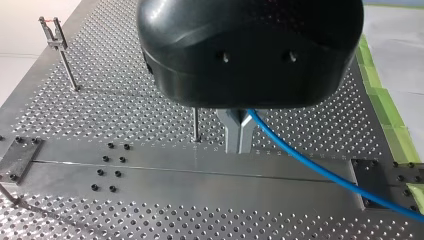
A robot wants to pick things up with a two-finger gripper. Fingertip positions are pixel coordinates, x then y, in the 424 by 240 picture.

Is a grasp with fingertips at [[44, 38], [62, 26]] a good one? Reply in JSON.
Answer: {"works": true}

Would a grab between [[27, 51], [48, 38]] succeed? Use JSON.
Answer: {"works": false, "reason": "misses"}

